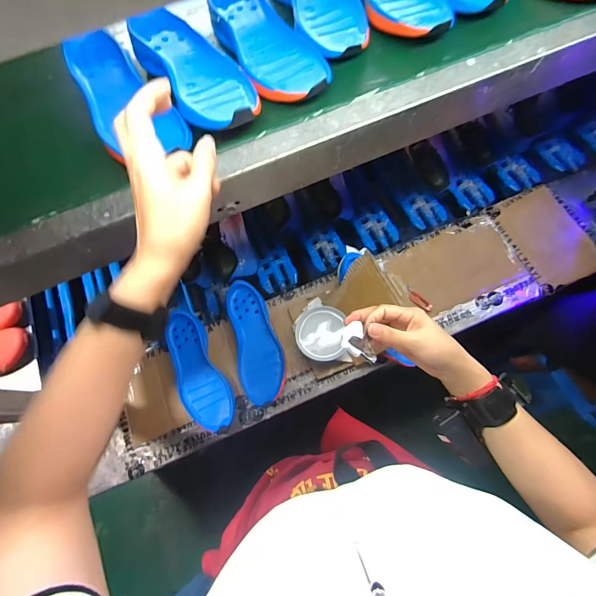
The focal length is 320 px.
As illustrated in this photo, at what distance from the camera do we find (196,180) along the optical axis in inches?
10.29

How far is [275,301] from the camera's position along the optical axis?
2.388ft

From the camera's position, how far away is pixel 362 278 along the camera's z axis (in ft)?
2.003

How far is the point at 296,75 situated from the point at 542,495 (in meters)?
0.578

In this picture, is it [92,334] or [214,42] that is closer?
[92,334]

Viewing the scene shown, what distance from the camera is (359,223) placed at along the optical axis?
0.835m

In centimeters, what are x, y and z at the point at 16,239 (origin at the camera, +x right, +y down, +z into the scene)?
(-33.6, -7.0, 37.8)

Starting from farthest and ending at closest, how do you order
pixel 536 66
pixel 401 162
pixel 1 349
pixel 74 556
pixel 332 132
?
pixel 401 162 > pixel 1 349 > pixel 536 66 > pixel 332 132 > pixel 74 556

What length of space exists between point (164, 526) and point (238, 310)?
1158 mm

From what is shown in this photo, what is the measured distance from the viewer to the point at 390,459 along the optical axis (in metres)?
0.445

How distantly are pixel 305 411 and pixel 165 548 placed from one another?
0.774 m

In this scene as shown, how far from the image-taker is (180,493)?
132.4 centimetres

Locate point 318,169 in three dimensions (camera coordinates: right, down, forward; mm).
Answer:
(29, -182, 449)

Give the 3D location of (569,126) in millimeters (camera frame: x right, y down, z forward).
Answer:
(750, -472, 873)

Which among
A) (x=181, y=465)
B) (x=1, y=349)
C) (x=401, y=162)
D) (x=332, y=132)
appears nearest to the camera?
(x=332, y=132)

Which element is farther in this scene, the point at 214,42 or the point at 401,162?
the point at 401,162

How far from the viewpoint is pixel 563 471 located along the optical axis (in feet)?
1.091

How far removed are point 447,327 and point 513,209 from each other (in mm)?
344

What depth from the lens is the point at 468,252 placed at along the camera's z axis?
0.751 meters

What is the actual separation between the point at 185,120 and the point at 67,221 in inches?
7.43

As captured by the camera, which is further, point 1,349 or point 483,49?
point 1,349

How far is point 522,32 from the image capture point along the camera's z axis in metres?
0.444

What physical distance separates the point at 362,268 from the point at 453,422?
1.062 feet
